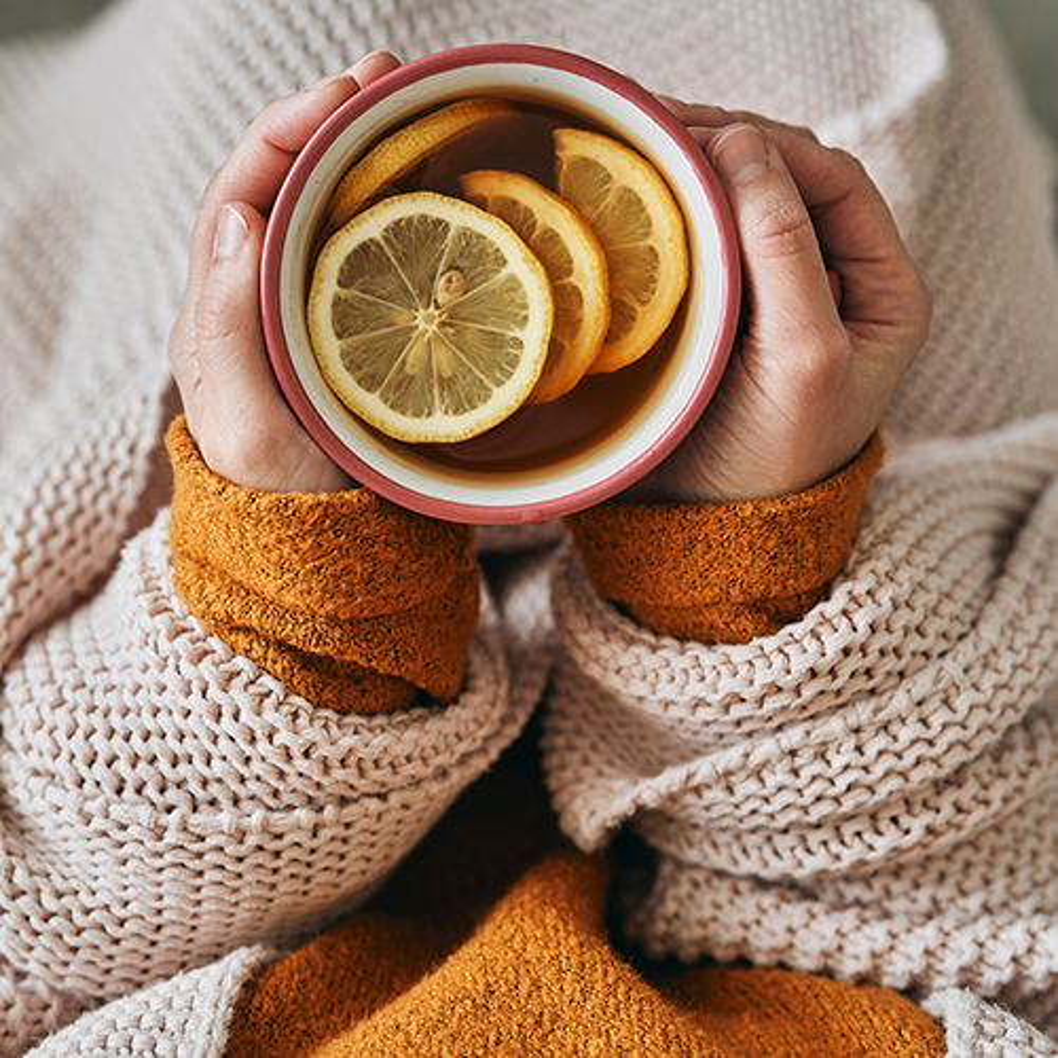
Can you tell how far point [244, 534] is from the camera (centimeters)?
33.8
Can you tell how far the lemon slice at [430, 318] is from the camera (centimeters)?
32.1
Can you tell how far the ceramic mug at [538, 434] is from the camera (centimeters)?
33.5
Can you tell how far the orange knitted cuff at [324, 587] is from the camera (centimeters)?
33.9
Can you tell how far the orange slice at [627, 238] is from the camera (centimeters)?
32.1
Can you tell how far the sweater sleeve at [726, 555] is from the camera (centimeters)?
35.2
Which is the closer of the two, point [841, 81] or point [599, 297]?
point [599, 297]
